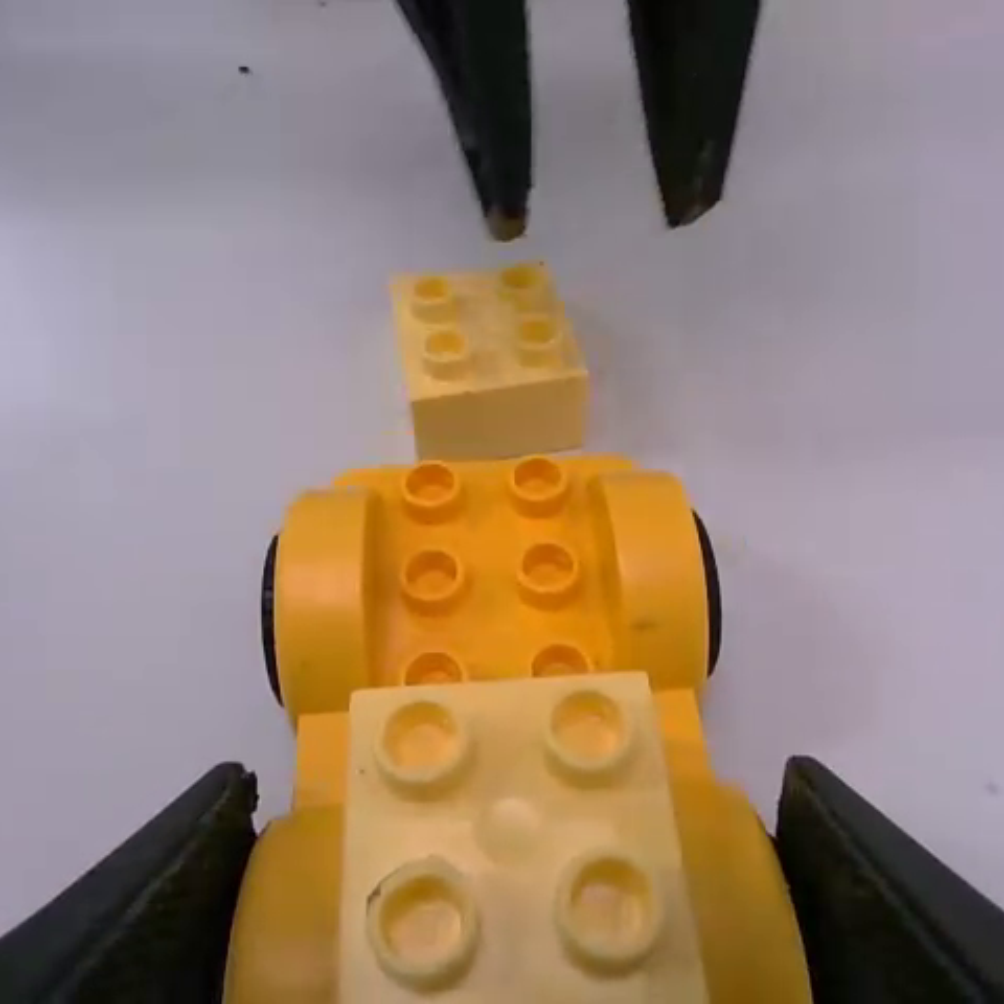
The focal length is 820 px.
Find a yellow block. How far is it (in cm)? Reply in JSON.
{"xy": [536, 565], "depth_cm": 11.8}
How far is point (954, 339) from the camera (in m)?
0.178
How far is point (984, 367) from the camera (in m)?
0.173
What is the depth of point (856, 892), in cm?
7.1
